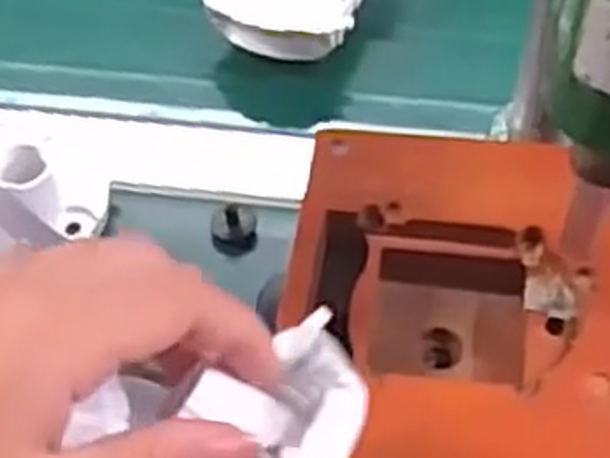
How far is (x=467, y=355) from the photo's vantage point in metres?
0.411

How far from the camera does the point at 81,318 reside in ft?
0.795

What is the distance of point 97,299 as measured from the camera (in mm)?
244

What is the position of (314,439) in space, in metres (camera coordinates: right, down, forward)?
(0.002, 0.048, 0.258)

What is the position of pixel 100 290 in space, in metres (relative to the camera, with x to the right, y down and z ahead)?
(-0.044, 0.013, 0.245)

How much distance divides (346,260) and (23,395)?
0.648 feet

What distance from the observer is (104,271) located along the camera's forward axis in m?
0.248

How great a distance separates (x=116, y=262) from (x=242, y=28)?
0.312 meters

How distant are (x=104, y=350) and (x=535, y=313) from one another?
194mm

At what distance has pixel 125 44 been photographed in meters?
1.761

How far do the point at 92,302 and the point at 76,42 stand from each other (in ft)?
5.054

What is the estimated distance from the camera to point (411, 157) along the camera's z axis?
0.428m

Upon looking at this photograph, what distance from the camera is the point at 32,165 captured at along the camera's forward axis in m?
0.482

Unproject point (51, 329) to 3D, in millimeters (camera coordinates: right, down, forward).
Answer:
(-53, 21, 239)

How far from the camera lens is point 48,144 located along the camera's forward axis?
512 mm

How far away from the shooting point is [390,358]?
416 mm
